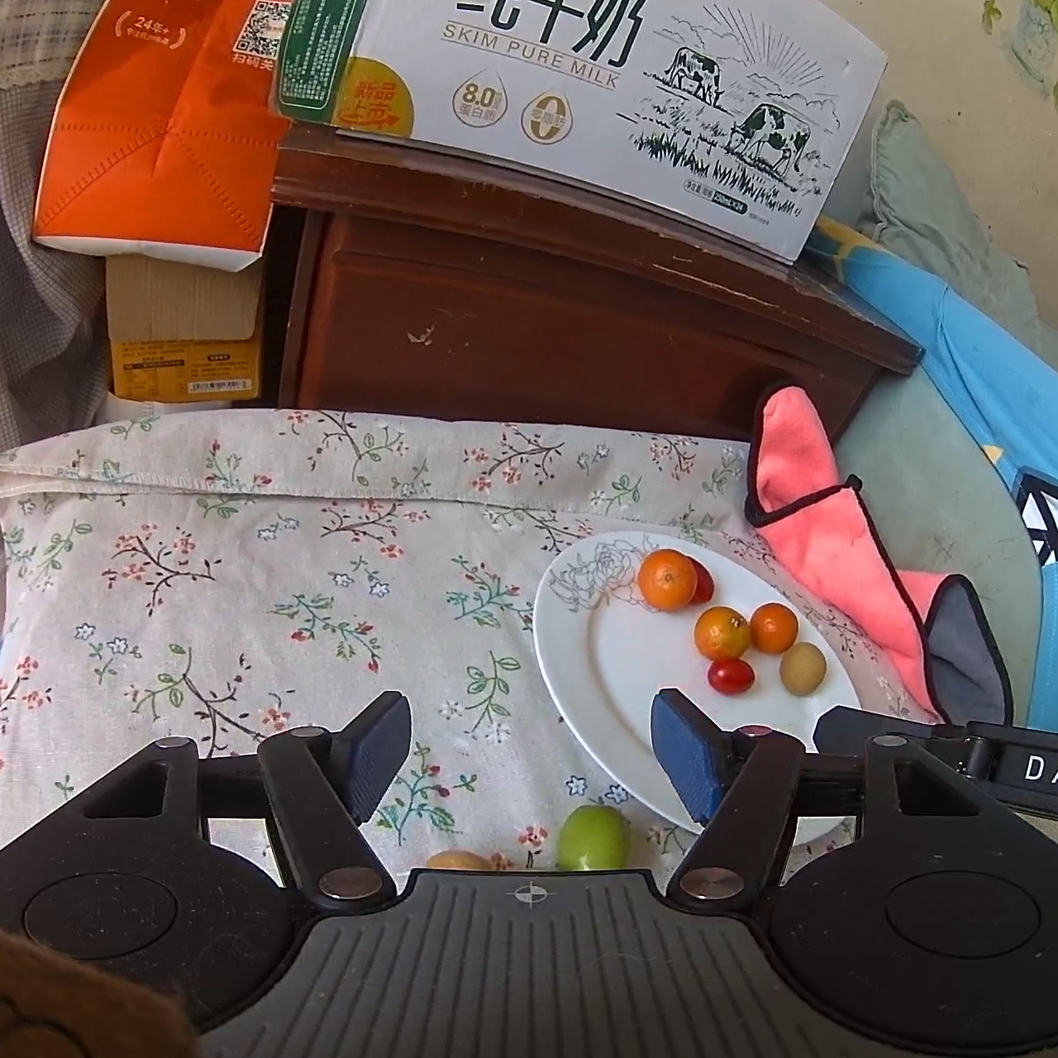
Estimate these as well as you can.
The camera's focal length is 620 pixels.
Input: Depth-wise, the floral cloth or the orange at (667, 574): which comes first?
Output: the floral cloth
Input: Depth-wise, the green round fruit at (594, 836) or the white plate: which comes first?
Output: the green round fruit
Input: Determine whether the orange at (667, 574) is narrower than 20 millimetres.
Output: no
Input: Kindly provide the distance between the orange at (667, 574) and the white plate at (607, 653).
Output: 59 millimetres
